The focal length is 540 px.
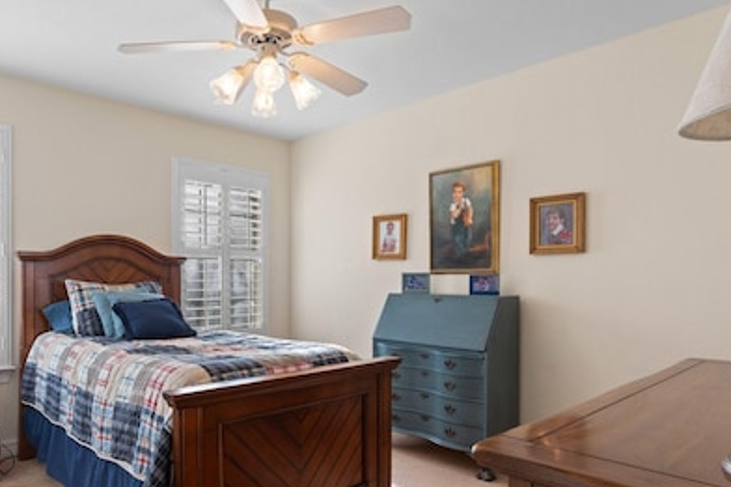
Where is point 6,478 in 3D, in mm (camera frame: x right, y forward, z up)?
(-2182, 2905, -1428)

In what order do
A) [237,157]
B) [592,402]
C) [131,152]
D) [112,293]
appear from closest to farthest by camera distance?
1. [592,402]
2. [112,293]
3. [131,152]
4. [237,157]

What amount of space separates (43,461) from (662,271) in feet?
12.9

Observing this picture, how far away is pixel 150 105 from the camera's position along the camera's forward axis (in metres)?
4.19

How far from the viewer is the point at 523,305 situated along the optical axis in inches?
150

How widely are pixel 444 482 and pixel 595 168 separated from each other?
2.12 metres

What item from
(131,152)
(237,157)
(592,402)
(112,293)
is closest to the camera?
(592,402)

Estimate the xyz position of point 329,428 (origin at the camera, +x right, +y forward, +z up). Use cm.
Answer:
(-17, 240, -85)

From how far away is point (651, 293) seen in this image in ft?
10.9

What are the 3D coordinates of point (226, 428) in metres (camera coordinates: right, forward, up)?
(-0.53, 1.96, -0.71)

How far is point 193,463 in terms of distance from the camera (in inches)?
71.7

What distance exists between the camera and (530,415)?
3733mm

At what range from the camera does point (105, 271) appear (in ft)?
12.6

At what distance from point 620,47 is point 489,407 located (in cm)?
227

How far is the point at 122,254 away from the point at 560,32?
10.8ft

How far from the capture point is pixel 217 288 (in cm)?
474

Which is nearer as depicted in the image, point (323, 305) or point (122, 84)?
point (122, 84)

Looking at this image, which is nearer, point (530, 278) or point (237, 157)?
point (530, 278)

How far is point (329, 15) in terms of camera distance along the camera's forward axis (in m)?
2.91

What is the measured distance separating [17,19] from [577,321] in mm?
3712

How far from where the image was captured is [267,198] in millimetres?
5213

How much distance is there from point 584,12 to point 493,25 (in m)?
0.45

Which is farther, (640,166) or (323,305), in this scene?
(323,305)
